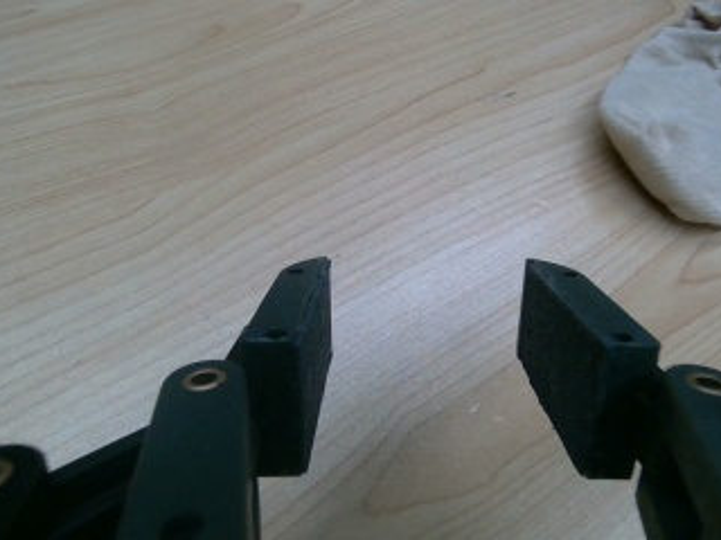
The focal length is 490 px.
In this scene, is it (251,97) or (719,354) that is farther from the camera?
(251,97)

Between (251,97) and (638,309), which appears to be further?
(251,97)

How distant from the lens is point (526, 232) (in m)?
0.176

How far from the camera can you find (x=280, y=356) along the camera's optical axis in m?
0.075

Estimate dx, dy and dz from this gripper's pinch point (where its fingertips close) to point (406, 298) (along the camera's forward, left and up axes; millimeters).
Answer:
(48, -1, -2)

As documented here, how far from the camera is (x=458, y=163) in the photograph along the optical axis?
0.195 metres

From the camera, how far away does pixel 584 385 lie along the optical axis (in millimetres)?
76

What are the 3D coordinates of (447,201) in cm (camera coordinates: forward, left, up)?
(18.4, -3.3, 2.6)

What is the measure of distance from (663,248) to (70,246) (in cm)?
21.0

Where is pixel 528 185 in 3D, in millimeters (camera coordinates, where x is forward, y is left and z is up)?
(188, -66, 33)

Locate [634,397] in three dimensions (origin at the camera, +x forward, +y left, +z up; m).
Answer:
(0.071, -0.041, -0.019)

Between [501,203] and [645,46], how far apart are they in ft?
0.429

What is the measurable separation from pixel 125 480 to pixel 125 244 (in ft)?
0.410

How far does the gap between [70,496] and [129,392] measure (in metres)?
0.089

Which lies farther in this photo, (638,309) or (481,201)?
(481,201)

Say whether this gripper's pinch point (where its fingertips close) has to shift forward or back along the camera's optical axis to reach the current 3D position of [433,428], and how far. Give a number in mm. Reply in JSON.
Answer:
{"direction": "forward", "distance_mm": 25}

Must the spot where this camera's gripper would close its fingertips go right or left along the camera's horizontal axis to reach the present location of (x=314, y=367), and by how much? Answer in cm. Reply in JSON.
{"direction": "left", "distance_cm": 2.3}

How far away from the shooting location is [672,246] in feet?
0.564

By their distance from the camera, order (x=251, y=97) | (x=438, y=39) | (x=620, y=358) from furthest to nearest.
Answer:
(x=438, y=39)
(x=251, y=97)
(x=620, y=358)

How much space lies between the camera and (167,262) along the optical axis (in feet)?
0.556

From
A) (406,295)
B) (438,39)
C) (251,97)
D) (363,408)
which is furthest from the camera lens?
(438,39)

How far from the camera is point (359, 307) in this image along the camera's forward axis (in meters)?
0.160

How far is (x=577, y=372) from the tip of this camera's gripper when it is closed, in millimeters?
42

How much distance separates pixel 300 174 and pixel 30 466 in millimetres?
148

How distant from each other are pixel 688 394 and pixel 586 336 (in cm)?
1.6

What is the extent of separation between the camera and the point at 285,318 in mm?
81

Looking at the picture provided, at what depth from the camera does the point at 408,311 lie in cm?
15.9
